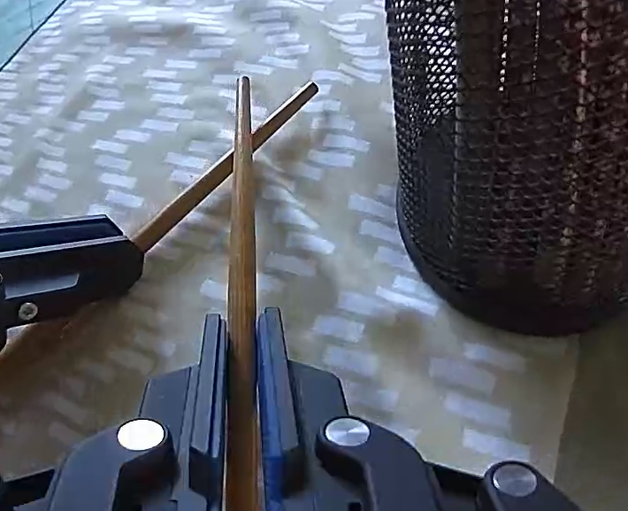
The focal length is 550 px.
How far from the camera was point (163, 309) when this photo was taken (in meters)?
0.146

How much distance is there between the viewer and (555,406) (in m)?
0.114

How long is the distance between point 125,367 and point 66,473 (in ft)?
0.235

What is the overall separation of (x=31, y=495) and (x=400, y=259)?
0.105m

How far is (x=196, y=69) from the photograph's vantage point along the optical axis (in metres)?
0.205

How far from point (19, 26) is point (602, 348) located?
1.057ft

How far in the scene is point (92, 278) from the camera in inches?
5.29

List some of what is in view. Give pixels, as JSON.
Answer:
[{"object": "black mesh holder", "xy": [570, 134]}]

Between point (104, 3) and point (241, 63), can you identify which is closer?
point (241, 63)

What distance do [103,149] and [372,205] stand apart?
104 millimetres

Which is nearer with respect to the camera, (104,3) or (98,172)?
(98,172)

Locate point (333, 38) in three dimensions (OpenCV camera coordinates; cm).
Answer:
(0.9, -8.3, 19.8)

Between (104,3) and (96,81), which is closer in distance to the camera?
(96,81)

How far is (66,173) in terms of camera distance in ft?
0.604

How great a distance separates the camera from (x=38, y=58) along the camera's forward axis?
0.234 meters

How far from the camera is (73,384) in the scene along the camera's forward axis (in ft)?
0.450

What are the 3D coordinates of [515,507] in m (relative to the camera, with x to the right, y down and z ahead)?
(0.030, 0.036, 0.068)

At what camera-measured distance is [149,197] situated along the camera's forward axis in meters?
0.171
